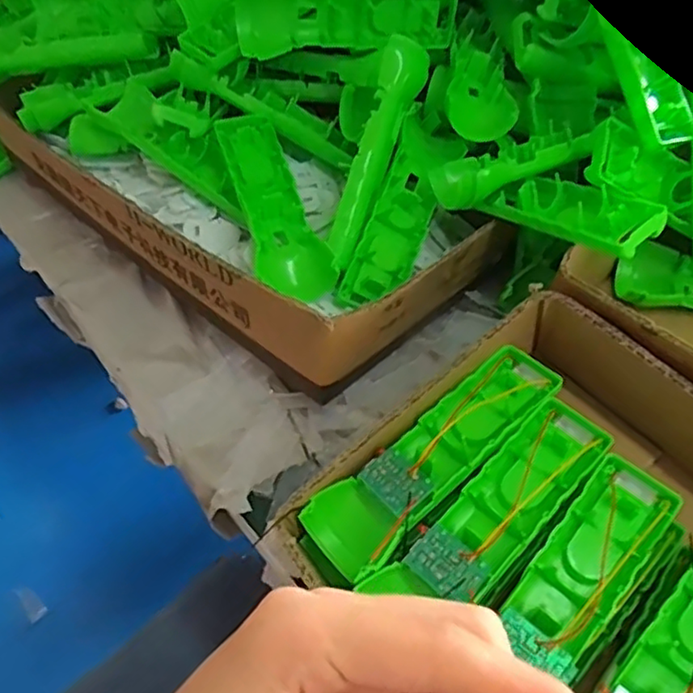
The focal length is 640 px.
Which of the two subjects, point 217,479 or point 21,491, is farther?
point 21,491

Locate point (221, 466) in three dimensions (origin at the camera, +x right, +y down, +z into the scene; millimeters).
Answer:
(-81, 78, 421)

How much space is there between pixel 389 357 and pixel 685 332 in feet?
0.652

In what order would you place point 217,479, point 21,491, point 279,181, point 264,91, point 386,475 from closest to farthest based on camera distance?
point 386,475 < point 217,479 < point 279,181 < point 264,91 < point 21,491

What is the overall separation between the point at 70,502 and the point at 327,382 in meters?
1.290

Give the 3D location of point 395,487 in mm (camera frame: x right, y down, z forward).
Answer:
(26, 74, 341)

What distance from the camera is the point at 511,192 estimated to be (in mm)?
441

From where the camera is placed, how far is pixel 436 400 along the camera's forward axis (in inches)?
14.51

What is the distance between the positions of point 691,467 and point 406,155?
0.901 ft

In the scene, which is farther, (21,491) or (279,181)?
(21,491)

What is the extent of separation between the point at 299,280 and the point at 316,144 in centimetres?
15.3

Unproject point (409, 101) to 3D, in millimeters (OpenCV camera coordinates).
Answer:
(44, -173, 455)

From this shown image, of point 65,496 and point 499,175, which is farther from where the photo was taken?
point 65,496

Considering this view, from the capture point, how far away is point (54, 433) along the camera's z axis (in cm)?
147.2

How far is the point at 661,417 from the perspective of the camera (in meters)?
0.363

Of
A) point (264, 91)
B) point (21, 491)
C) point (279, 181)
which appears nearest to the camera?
point (279, 181)

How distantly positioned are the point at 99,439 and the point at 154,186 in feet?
3.708

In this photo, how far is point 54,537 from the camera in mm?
1482

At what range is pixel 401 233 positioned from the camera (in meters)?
0.446

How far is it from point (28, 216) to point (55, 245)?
0.046 m

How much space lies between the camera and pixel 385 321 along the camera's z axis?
0.405 m

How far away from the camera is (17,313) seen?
4.655ft

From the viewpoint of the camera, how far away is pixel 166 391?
45.1 cm
